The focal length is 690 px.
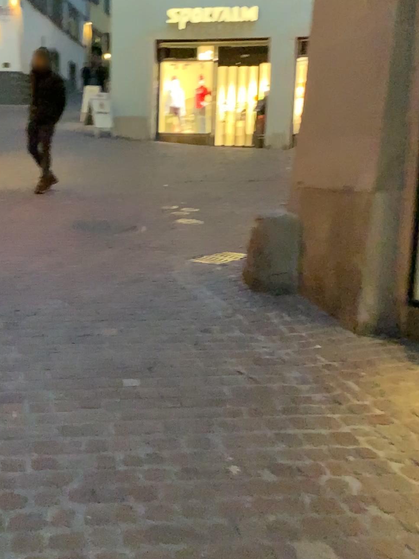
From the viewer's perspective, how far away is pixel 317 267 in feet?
14.4

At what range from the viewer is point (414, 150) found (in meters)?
3.88

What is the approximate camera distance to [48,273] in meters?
4.47

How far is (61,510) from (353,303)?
7.97ft

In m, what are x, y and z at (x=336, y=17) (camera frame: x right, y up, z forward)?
(0.79, 1.63, 4.24)

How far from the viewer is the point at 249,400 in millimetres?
2971

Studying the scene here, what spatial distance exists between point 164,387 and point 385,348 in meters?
1.39

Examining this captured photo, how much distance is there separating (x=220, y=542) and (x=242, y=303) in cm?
233

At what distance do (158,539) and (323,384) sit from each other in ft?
4.68

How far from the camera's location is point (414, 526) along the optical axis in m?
2.22

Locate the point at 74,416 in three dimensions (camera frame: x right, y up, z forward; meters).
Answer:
(-0.52, -0.53, 2.67)

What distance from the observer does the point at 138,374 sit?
3111 millimetres

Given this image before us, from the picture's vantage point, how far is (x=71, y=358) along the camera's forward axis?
3.20m

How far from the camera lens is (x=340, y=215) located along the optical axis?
4.20 metres

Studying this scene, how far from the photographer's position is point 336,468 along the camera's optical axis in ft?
8.23

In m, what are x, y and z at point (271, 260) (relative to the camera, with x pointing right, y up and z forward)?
(0.42, 0.13, 4.63)
